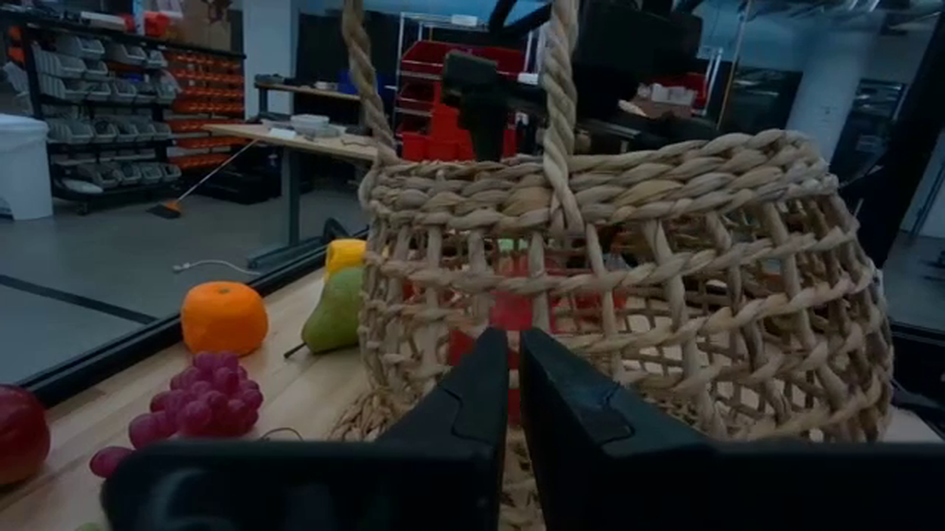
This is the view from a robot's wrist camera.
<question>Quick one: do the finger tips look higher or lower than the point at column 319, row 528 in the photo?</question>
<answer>higher</answer>
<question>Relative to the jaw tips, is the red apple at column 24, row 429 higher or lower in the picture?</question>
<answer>lower</answer>
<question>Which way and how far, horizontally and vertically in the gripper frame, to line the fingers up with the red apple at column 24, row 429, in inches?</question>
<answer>left 11.0 inches; down 5.1 inches</answer>
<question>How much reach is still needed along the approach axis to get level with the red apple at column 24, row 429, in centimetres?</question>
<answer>around 13.5 centimetres</answer>
